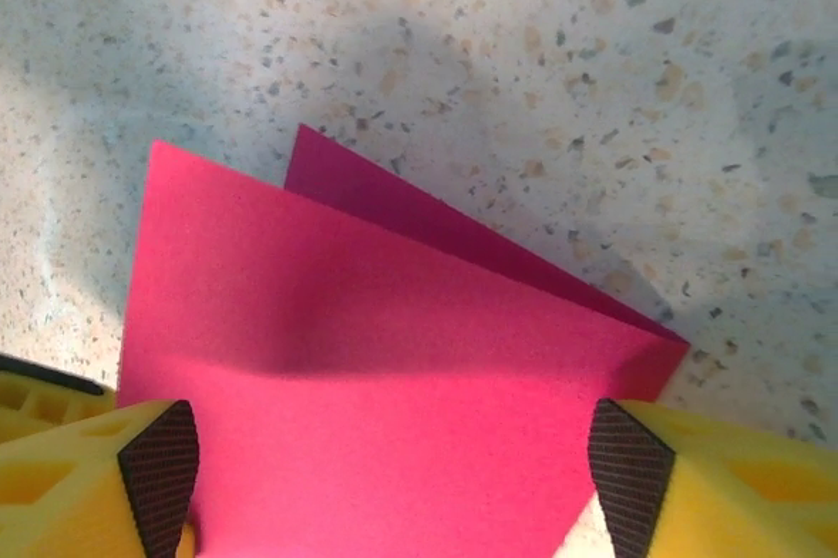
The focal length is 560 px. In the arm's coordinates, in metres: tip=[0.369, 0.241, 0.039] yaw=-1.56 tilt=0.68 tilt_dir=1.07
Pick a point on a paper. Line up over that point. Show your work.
Paper: at (393, 397)
Spot straight below the gripper: (432, 400)
Gap right in the picture ≈ -0.007 m
Gap up in the picture ≈ -0.001 m
Picture right, in the arm's axes = (cos(yaw), sin(yaw)) = (cos(-1.56), sin(-1.56)) = (0.011, -1.000)
Picture up, in the arm's axes = (-sin(yaw), cos(yaw)) = (1.000, 0.011)
Move = gap right × picture right + gap up × picture up = -0.007 × (0.011, -1.000) + (-0.001) × (1.000, 0.011) = (-0.001, 0.007) m
Target = tip + move = (0.369, 0.241) + (-0.001, 0.007) = (0.368, 0.248) m
Length of the move = √((-0.001)² + 0.007²) = 0.007 m
Lined up before moving (within 0.02 m)? 0.007 < 0.02, so yes
